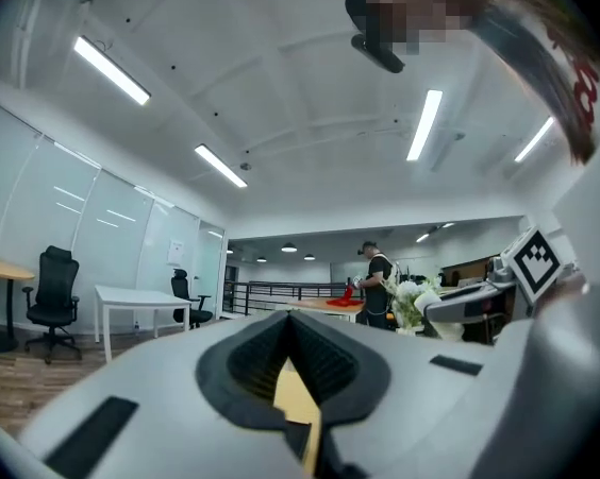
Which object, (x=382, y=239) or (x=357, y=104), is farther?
(x=382, y=239)

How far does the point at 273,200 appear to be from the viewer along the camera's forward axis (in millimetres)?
3895

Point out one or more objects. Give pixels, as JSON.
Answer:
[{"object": "person", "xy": [379, 288]}]

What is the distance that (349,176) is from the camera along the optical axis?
3.540m

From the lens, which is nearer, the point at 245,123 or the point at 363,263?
the point at 245,123

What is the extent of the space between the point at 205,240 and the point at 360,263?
505.7cm

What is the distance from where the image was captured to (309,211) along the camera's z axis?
3.542 metres

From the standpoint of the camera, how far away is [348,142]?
281.2cm

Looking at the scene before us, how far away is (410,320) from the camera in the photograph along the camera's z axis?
38.5 centimetres

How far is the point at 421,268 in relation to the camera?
18.784 feet

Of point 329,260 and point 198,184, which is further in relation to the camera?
point 329,260

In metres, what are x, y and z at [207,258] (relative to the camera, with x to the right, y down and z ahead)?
(-2.112, 0.457, 3.343)

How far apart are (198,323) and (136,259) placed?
140.1 centimetres

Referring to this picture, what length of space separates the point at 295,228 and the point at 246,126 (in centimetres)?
225.9

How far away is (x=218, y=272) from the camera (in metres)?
3.596

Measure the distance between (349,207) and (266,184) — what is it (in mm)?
2208

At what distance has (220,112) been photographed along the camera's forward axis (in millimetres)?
2026

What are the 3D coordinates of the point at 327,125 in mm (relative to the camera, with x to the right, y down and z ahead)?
(511, -2001, 2463)
